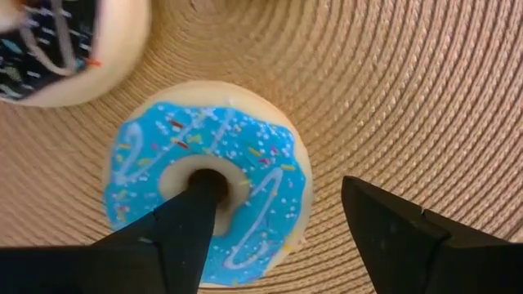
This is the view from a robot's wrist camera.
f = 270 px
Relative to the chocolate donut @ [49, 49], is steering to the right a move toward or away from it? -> Away from.
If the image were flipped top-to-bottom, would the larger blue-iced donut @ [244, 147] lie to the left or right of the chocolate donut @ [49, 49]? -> Right.
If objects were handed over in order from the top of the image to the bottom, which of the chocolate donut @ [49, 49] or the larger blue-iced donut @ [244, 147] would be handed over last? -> The larger blue-iced donut.
